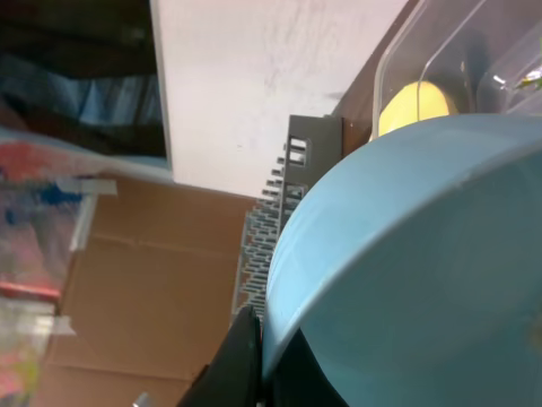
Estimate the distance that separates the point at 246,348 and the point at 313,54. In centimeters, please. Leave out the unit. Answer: 62.4
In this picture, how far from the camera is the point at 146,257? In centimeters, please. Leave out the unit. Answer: 115.6
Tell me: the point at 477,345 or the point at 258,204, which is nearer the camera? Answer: point at 477,345
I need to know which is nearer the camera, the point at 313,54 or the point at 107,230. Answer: point at 313,54
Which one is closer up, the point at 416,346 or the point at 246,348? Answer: point at 246,348
